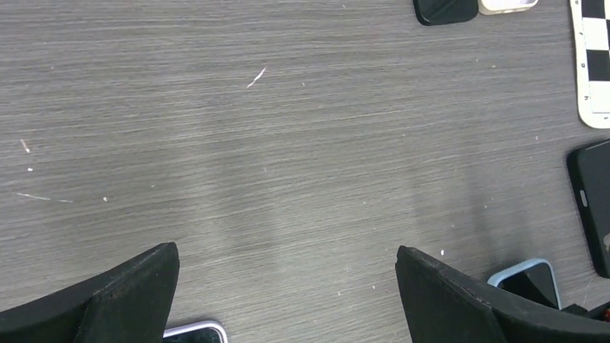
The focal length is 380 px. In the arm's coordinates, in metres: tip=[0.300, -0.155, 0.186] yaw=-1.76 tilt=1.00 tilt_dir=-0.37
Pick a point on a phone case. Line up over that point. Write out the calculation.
Phone case: at (607, 266)
Going straight down, the gripper lands at: (233, 250)
Gap right in the image ≈ 0.411 m
Gap up in the image ≈ -0.019 m
Image right, in the arm's axes = (cos(yaw), sin(yaw)) = (cos(-1.76), sin(-1.76)) = (-0.188, -0.982)
Image up, in the arm's axes = (-sin(yaw), cos(yaw)) = (0.982, -0.188)
Move = gap right × image right + gap up × image up = 0.411 × (-0.188, -0.982) + (-0.019) × (0.982, -0.188) = (-0.096, -0.400) m
Target = tip + move = (0.300, -0.155) + (-0.096, -0.400) = (0.204, -0.555) m
Length of the move = √((-0.096)² + (-0.400)²) = 0.411 m
Lined up already (within 0.02 m)? 0.411 ≥ 0.02, so no
